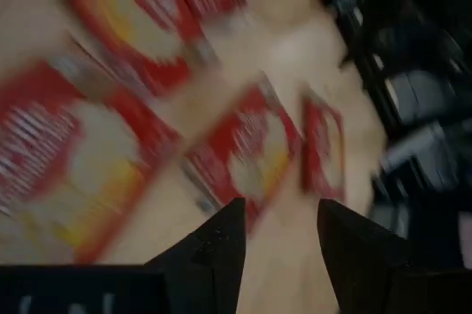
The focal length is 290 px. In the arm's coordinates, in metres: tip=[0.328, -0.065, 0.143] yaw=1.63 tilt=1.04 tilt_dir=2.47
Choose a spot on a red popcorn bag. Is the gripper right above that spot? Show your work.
Red popcorn bag: at (75, 145)
Where the gripper would land: (120, 234)
Error right in the picture ≈ -0.040 m
Error up in the picture ≈ 0.053 m
Picture right, in the arm's axes = (cos(yaw), sin(yaw)) = (cos(1.63), sin(1.63)) = (-0.059, 0.998)
Picture up, in the arm's axes = (-sin(yaw), cos(yaw)) = (-0.998, -0.059)
Move = error right × picture right + error up × picture up = -0.040 × (-0.059, 0.998) + 0.053 × (-0.998, -0.059) = (-0.051, -0.043) m
New position = tip + move = (0.328, -0.065) + (-0.051, -0.043) = (0.277, -0.108) m
Distance to move = √((-0.051)² + (-0.043)²) = 0.067 m
Lined up (within 0.02 m)? 0.067 ≥ 0.02, so no
